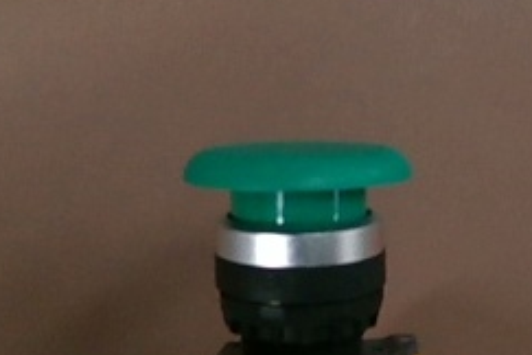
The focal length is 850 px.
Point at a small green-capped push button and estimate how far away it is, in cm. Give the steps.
Location: (290, 187)
Endpoints: (297, 143), (297, 231)
Size in the image = 231 - 143 = 88 px
True size ≈ 1.5 cm
Distance from the camera = focal length × true size / size in the image = 850 × 1.5 / 88 = 14.5 cm
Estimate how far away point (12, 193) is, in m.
0.394
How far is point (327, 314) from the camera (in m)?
0.136
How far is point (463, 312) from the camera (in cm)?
40.9
